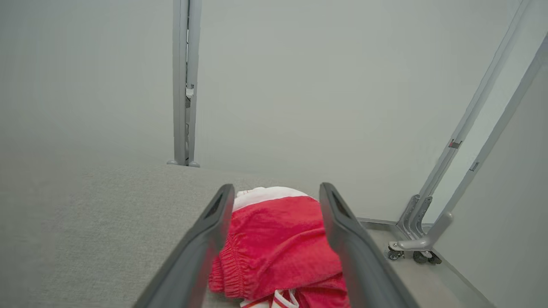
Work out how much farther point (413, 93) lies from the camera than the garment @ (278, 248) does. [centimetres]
By about 49.1 cm.
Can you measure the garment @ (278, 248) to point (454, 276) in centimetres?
Looks like 97.8 cm.
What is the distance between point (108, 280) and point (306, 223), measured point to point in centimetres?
About 21.7 cm apart.
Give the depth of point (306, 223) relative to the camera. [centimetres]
Somewhere near 26.2 cm.
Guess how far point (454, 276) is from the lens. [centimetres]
79.2 cm, roughly.
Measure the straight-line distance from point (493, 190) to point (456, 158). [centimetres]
approx 22.7 cm
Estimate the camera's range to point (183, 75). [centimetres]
Estimated at 61.9 cm.
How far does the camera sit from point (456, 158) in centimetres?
Approximately 83.8 cm.
